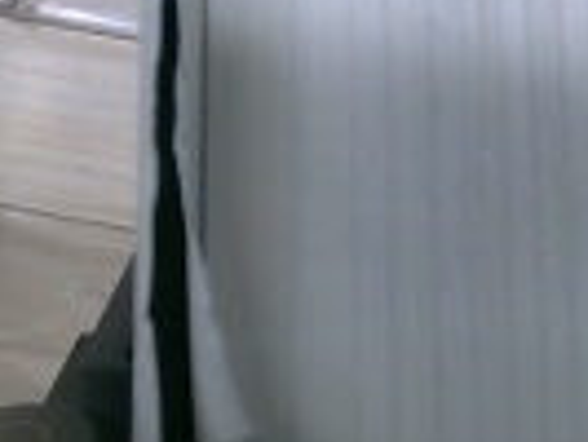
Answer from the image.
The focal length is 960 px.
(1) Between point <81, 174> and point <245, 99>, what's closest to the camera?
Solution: Point <245, 99>.
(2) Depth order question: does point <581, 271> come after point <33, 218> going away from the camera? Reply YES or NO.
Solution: NO.
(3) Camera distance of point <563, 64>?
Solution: 0.07 m.
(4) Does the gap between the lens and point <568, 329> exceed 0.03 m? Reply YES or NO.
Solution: YES.
